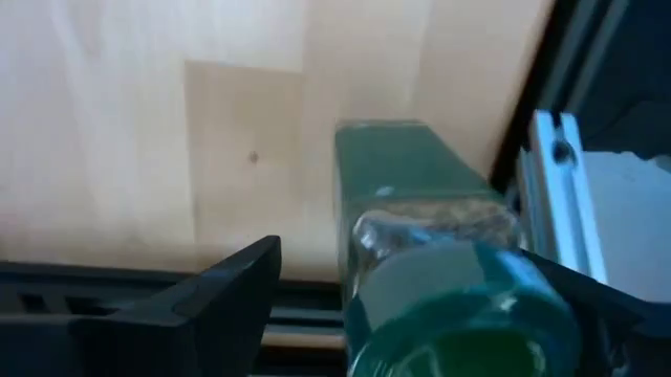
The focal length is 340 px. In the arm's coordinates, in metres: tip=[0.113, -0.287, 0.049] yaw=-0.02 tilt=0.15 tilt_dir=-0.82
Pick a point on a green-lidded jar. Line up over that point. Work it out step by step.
Green-lidded jar: pixel (446, 263)
Where the gripper would land: (347, 179)
Gap right in the picture ≈ 0.003 m
Gap up in the picture ≈ 0.029 m, after correcting for the viewing angle (in raw pixels, the point is below the landing spot)
Picture right, in the arm's axes = (cos(yaw), sin(yaw)) = (cos(-0.02), sin(-0.02)) = (1.000, -0.020)
Picture up, in the arm's axes = (-sin(yaw), cos(yaw)) = (0.020, 1.000)
Move = gap right · picture right + gap up · picture up = 0.003 · (1.000, -0.020) + 0.029 · (0.020, 1.000) = (0.004, 0.029) m
Goal = tip + move = (0.113, -0.287) + (0.004, 0.029) = (0.117, -0.258) m
Distance to move = √(0.004² + 0.029²) = 0.029 m
Lined up before moving (within 0.02 m)? 0.029 ≥ 0.02, so no
